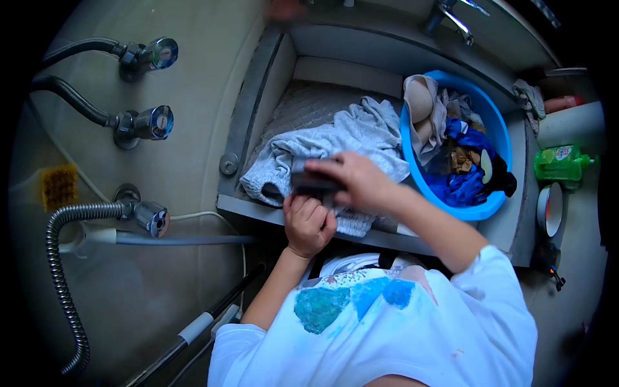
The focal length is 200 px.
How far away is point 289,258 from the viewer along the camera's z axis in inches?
13.80

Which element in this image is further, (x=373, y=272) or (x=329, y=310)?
(x=373, y=272)

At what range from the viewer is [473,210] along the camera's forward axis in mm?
372

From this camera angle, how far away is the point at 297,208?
1.064ft

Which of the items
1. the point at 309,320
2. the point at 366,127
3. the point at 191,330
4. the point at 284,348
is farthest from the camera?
the point at 366,127

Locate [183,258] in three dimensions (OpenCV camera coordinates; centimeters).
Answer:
(-24.4, 11.2, 30.8)

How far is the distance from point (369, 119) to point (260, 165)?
0.895 feet

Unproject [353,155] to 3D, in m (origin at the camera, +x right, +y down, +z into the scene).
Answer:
(0.068, -0.075, 0.321)

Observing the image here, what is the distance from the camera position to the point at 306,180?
32.4cm

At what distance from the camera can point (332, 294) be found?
246mm

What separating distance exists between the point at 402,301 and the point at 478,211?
381mm

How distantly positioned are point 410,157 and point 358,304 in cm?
31.1

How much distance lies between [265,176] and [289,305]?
217 mm

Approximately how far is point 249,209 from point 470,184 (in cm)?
52.8

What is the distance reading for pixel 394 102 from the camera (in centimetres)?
50.5

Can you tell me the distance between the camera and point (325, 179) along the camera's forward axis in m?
0.318

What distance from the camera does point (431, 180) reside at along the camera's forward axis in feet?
1.332

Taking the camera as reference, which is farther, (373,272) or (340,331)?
(373,272)

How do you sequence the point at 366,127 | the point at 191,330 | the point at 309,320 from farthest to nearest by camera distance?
the point at 366,127 > the point at 191,330 > the point at 309,320

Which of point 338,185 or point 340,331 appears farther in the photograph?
point 338,185

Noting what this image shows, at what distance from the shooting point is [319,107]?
0.480 metres

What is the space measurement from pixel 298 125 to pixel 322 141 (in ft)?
0.443

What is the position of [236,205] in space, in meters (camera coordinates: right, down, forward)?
(-0.157, 0.012, 0.391)
